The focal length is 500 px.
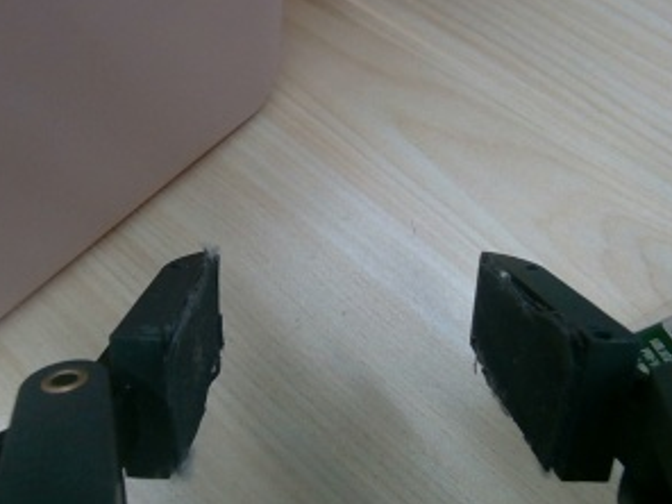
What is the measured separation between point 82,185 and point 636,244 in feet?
0.547

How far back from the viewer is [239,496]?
0.389ft

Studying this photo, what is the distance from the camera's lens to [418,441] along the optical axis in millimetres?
129

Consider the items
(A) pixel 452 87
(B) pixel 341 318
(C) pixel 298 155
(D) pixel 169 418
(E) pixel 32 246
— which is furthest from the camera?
(A) pixel 452 87

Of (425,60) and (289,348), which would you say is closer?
(289,348)

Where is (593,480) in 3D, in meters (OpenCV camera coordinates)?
(0.037, 0.033, 0.074)

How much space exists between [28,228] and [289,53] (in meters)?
0.111

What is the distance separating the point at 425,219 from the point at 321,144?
0.043 meters

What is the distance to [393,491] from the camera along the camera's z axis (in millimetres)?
124

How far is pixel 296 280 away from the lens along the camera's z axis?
0.144m

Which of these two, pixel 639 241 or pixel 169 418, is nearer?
pixel 169 418

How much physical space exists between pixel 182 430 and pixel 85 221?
0.080 m

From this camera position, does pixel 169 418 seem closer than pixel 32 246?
Yes

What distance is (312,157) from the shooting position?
0.534 ft

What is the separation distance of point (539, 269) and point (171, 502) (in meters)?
0.099

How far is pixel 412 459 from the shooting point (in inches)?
5.02

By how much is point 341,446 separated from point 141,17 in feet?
0.366

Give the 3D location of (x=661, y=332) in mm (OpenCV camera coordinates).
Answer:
(69, 17, 109)

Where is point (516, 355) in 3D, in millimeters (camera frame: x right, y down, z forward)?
(30, 17, 84)

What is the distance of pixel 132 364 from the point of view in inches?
2.57

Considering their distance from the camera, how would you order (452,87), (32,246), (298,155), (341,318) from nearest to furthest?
1. (32,246)
2. (341,318)
3. (298,155)
4. (452,87)

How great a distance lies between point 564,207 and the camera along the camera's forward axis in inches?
6.58

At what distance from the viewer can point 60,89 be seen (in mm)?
97
